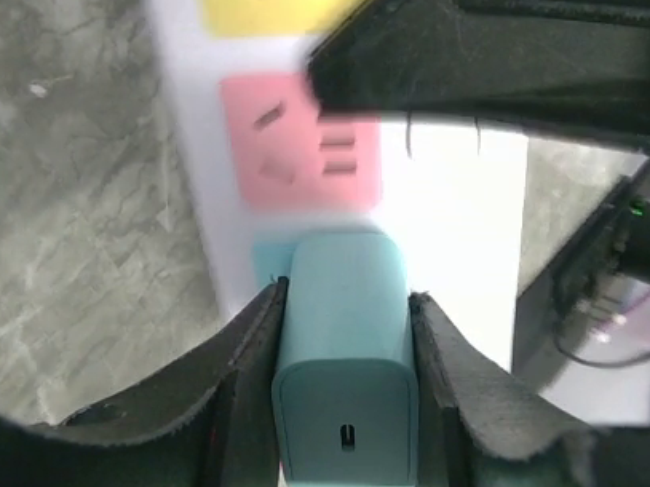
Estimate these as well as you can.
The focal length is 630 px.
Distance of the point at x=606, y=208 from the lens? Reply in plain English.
The point at x=606, y=208 sits 18.2 in from the camera.
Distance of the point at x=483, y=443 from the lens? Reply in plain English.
The point at x=483, y=443 sits 2.5 in from the camera.
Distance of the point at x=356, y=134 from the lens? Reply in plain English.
The point at x=356, y=134 sits 5.4 in from the camera.
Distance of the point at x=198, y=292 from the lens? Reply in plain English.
The point at x=198, y=292 sits 9.0 in from the camera.
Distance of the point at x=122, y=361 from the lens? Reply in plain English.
The point at x=122, y=361 sits 8.5 in from the camera.
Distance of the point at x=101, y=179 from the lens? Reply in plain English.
The point at x=101, y=179 sits 7.5 in from the camera.
